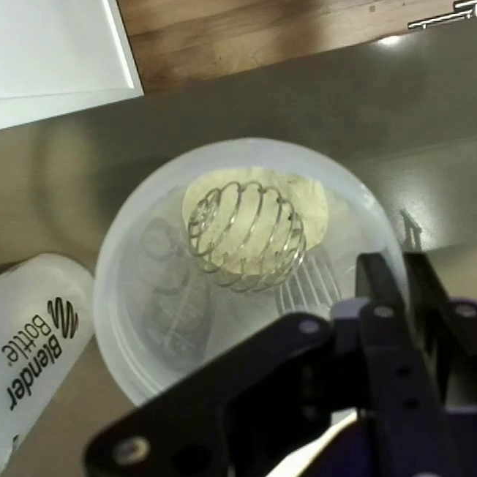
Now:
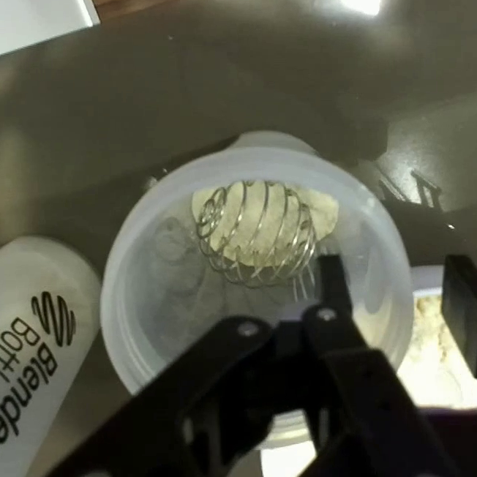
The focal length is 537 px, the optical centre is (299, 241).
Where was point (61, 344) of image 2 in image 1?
[66, 337]
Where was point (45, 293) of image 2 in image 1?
[58, 298]
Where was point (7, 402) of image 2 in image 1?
[25, 372]
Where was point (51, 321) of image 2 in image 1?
[60, 319]
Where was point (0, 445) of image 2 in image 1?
[18, 400]
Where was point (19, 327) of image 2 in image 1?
[37, 321]
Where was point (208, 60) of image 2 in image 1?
[193, 132]
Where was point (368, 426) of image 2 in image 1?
on the gripper
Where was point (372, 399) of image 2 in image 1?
on the gripper
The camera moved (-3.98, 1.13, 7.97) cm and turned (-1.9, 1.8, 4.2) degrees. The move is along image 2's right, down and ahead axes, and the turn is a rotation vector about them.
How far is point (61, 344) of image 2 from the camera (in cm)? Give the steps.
Match in image 1: (66, 337)
Lens distortion: small
Without the rotation = (66, 337) rotated by (1.9, -1.8, -4.2) degrees = (54, 337)
Disparity in x = 54 - 61 = -7 px, too small to triangulate
Depth by eye ≈ 22.5 cm
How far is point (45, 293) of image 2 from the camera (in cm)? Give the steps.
Match in image 1: (58, 298)
Lens distortion: small
Without the rotation = (58, 298) rotated by (1.9, -1.8, -4.2) degrees = (43, 299)
Disparity in y = 299 - 293 = 6 px, too small to triangulate
Depth by eye ≈ 23.3 cm
